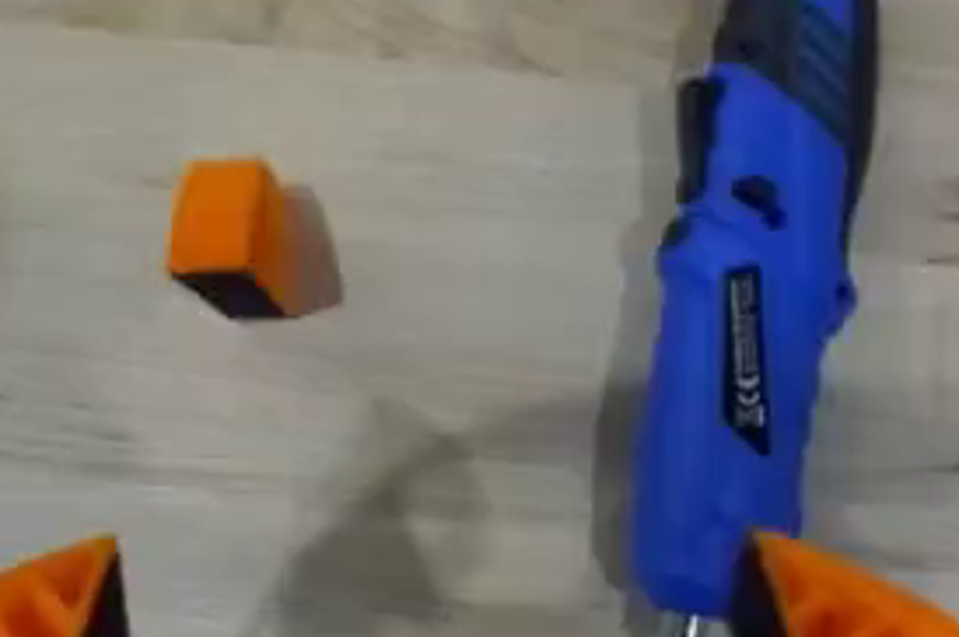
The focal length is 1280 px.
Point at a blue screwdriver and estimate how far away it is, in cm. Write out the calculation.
Location: (747, 246)
Opposite edges: (658, 277), (852, 302)
Span in the image = sqrt((852 - 658)^2 + (302 - 277)^2) = 196 px
Real span: about 5.5 cm
Distance from the camera = focal length * real span / span in the image = 1280 * 5.5 / 196 = 35.9 cm
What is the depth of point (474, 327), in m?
0.392
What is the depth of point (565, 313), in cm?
39.1
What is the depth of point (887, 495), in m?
0.388
